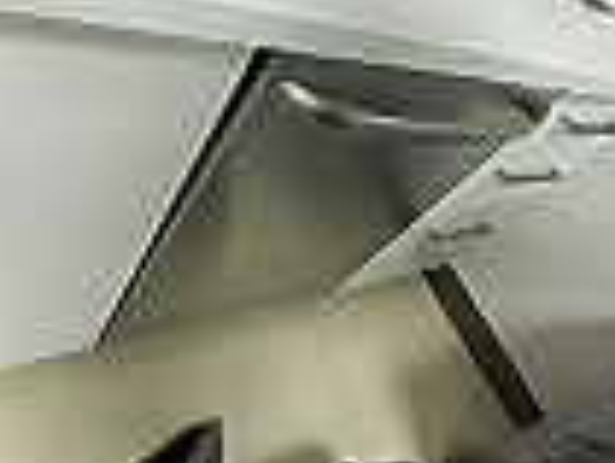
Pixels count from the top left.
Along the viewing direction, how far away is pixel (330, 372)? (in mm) Roughly 1386 millimeters from the viewpoint.
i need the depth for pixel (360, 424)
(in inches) The depth is 52.9 inches.
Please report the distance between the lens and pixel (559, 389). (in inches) 58.8 inches or so.
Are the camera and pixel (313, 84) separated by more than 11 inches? Yes.
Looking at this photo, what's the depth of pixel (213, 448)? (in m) The depth is 0.118 meters.
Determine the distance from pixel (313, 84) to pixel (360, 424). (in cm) Around 101.3 centimeters, point to point.
